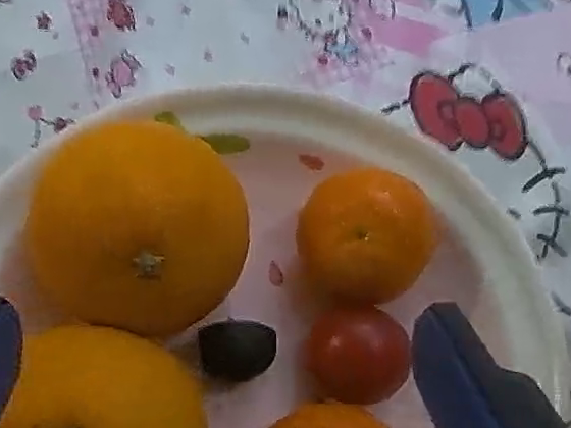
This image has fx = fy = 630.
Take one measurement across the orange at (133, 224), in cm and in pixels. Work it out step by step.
Actual size ~ 6.2 cm
Endpoints: (31, 201), (246, 250)
Size in pixels = sqrt((246 - 31)**2 + (250 - 201)**2) = 221 px
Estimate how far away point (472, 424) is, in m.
0.08
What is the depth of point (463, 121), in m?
0.22
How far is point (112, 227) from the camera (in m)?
0.16
